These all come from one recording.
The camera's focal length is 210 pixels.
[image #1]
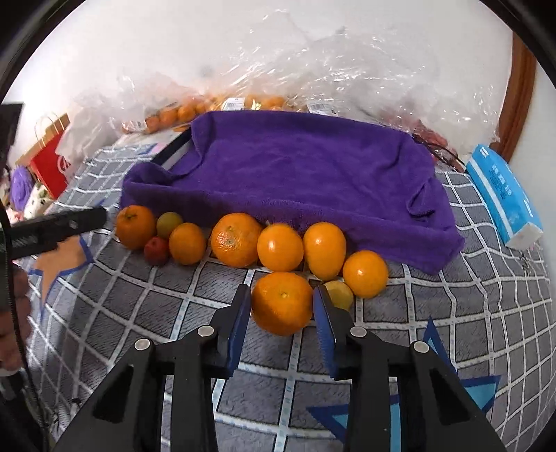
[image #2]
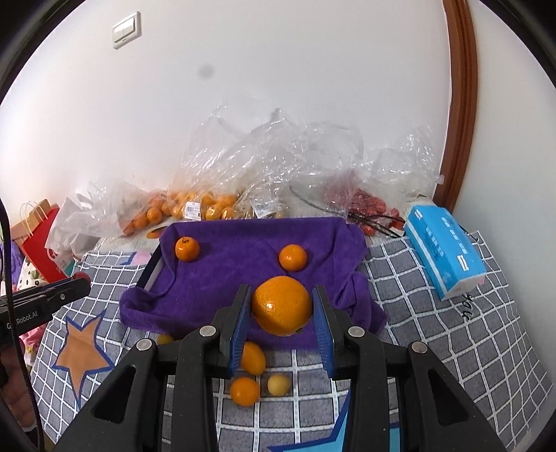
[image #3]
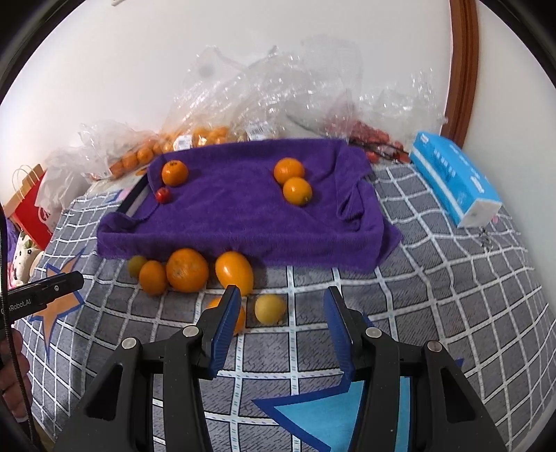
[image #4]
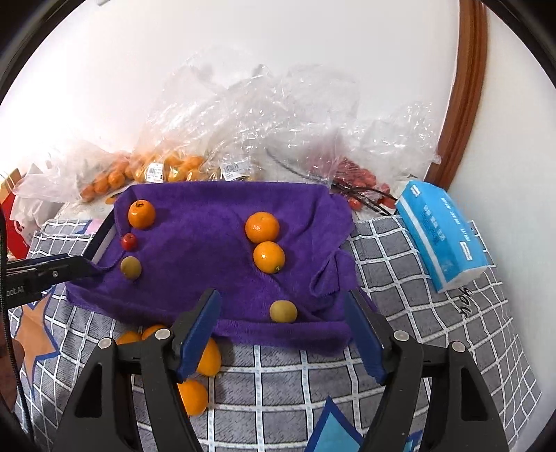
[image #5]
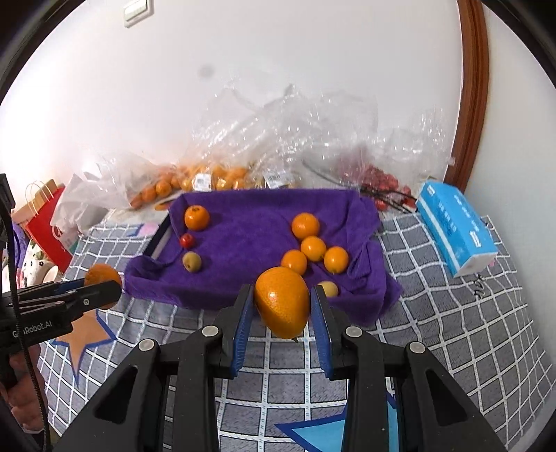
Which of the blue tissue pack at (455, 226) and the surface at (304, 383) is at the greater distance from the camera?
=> the blue tissue pack at (455, 226)
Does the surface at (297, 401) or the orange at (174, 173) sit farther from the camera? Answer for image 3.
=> the orange at (174, 173)
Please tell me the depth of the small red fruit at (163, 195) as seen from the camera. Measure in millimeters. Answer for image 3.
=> 269 mm
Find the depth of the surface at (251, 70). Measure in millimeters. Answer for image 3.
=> 321 mm
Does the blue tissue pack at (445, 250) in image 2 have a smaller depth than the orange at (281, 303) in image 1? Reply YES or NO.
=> NO
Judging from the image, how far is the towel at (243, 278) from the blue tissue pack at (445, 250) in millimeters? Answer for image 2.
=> 302 mm
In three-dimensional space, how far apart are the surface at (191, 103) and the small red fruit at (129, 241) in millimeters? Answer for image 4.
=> 250 mm
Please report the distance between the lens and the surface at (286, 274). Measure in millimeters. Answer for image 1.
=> 127 mm
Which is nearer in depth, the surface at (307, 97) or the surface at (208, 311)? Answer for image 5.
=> the surface at (208, 311)
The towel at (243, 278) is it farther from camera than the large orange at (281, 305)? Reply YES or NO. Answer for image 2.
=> YES
